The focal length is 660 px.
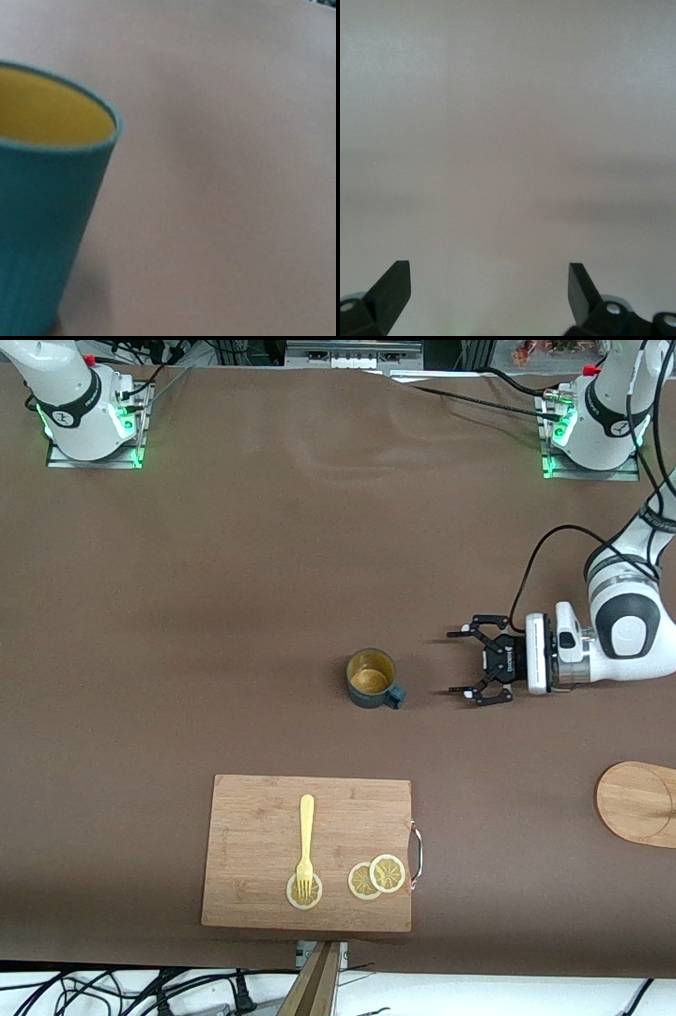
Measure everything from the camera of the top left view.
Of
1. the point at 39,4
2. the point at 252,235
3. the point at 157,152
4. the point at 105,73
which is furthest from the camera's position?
the point at 39,4

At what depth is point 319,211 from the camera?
48.1cm

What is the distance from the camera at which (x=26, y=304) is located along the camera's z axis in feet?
0.808

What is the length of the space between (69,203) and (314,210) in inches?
11.11

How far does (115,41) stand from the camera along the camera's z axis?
0.721m

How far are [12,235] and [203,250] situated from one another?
17.2 centimetres

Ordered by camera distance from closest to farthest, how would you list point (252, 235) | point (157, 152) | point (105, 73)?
point (252, 235) → point (157, 152) → point (105, 73)

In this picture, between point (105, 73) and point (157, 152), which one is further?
point (105, 73)

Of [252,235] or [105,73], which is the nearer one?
[252,235]

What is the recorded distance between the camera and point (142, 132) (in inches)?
20.10

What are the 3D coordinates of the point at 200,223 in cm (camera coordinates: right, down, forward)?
(1.8, 3.4, 40.7)

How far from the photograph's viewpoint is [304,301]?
0.368m

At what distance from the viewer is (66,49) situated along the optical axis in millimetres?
639

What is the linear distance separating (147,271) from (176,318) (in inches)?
1.39

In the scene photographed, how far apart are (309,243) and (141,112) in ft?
0.613

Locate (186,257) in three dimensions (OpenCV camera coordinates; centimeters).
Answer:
(0.9, 4.9, 36.5)

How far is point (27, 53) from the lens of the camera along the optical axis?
59.2 centimetres

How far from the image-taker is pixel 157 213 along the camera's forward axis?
401mm

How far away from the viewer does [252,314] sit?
339 mm

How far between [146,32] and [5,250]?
0.610 meters

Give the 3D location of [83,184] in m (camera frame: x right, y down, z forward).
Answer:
(-0.031, 0.006, 0.236)

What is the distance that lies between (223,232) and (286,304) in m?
0.065
